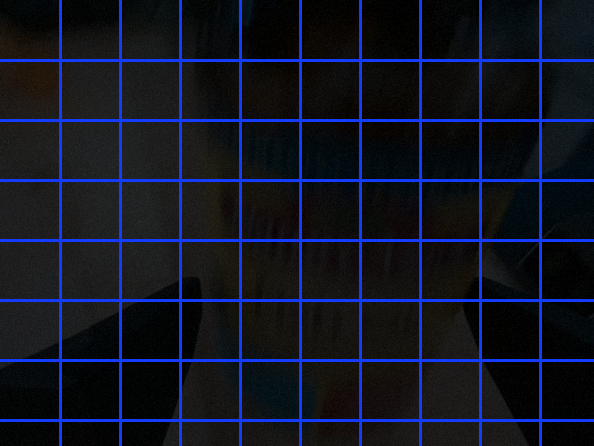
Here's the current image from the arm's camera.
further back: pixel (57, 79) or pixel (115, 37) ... pixel (115, 37)
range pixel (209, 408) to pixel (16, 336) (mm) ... 110
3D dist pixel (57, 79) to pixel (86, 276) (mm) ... 208
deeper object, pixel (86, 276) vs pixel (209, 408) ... pixel (86, 276)
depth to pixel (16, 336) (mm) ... 207
